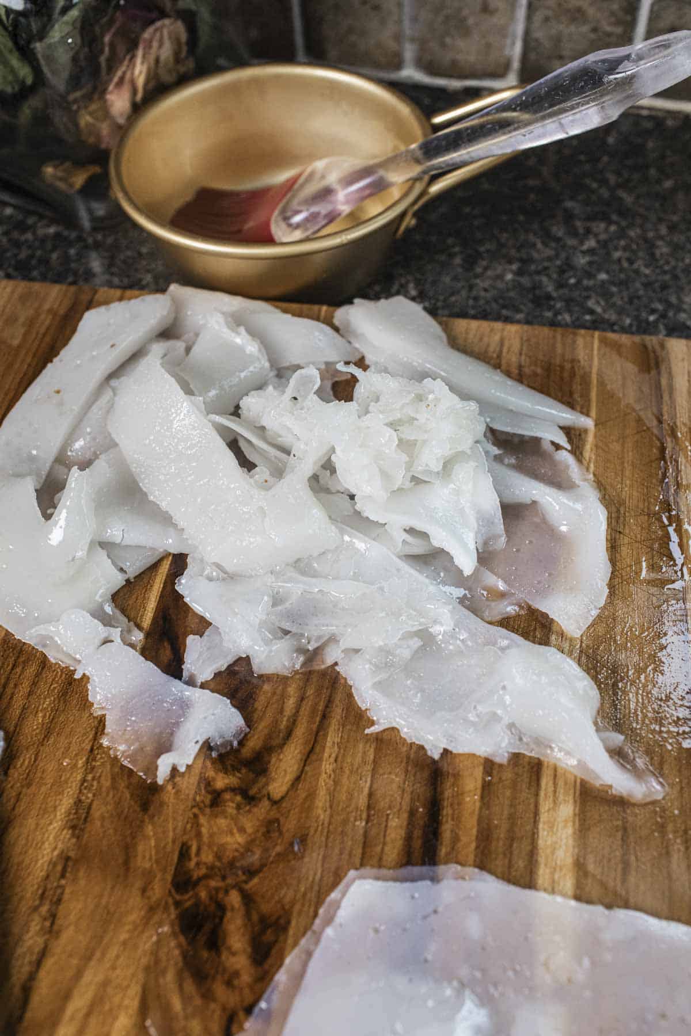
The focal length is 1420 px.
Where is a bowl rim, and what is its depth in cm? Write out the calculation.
Location: (258, 248)
Endpoints: (112, 182), (429, 133)
Size in the image = √((429 - 112)² + (182 - 133)²) = 321 px
True size ≈ 11.9 cm
Depth = focal length · true size / size in the image = 1420 · 11.9 / 321 = 52.6 cm
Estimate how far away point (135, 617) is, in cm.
47.4
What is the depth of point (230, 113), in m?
0.585
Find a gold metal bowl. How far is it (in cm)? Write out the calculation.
Location: (268, 151)
Endpoints: (113, 179), (498, 160)
Size in the image = √((498 - 113)² + (179 - 160)²) = 385 px
True size ≈ 15.7 cm
Depth = focal length · true size / size in the image = 1420 · 15.7 / 385 = 57.9 cm
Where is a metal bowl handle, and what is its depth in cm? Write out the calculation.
Location: (463, 170)
Endpoints: (399, 236), (510, 86)
Size in the image = √((510 - 399)² + (236 - 86)²) = 187 px
True size ≈ 7.1 cm
Depth = focal length · true size / size in the image = 1420 · 7.1 / 187 = 53.9 cm
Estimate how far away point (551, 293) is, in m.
0.596
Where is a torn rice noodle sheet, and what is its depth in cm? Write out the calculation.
Location: (417, 660)
Endpoints: (194, 564), (662, 784)
Size in the image = √((662 - 194)² + (784 - 564)²) = 517 px
True size ≈ 16.7 cm
Depth = focal length · true size / size in the image = 1420 · 16.7 / 517 = 45.9 cm
